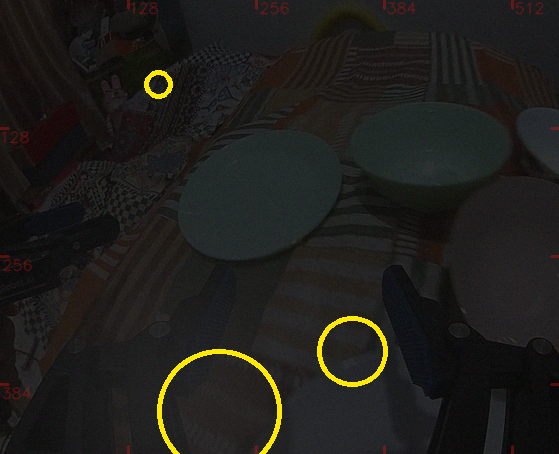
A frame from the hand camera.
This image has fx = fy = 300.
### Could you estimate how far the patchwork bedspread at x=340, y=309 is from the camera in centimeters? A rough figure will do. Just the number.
21

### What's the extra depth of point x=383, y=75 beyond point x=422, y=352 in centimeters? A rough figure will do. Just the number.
44

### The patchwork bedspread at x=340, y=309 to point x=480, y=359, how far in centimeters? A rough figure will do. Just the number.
15

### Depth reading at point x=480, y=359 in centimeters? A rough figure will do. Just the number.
6

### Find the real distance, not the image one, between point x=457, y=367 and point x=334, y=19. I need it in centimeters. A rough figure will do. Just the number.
150

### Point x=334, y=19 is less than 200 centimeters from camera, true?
Yes.

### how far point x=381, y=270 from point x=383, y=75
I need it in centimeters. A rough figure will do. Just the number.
47

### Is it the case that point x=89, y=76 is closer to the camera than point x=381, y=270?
No.

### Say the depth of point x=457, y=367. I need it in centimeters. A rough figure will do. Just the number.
6

